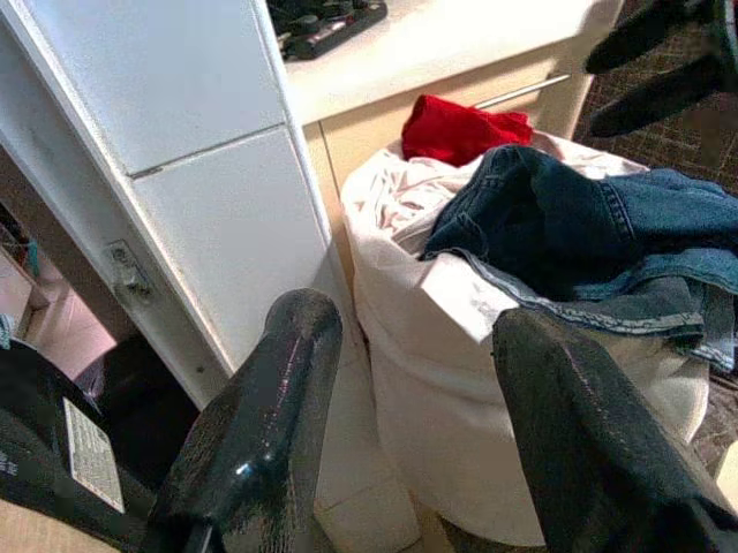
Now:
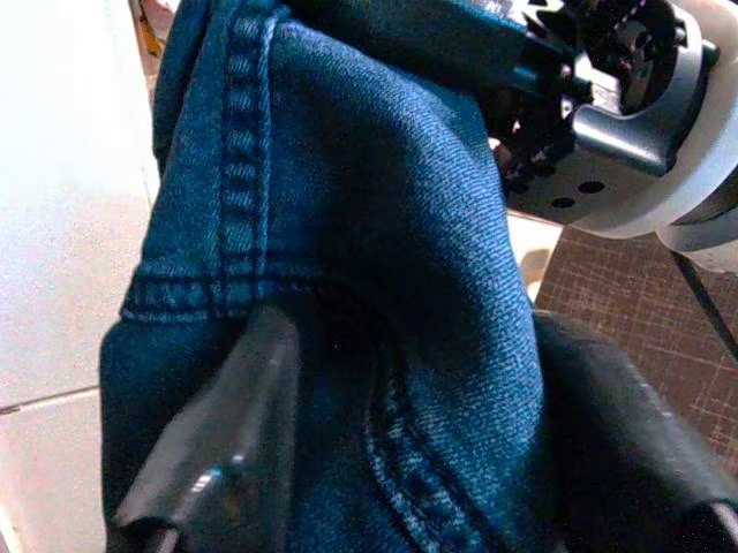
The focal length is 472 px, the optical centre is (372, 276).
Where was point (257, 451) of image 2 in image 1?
on the gripper
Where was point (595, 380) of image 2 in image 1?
on the gripper
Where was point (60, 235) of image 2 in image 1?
out of view
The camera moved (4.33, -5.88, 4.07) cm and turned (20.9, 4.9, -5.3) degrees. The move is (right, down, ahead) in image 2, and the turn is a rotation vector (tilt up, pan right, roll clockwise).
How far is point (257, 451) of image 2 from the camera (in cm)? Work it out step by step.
In image 1: it moves with the camera, so can't triangulate
Estimated depth ≈ 6.2 cm
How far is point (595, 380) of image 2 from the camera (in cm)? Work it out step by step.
In image 1: it moves with the camera, so can't triangulate
Estimated depth ≈ 6.8 cm
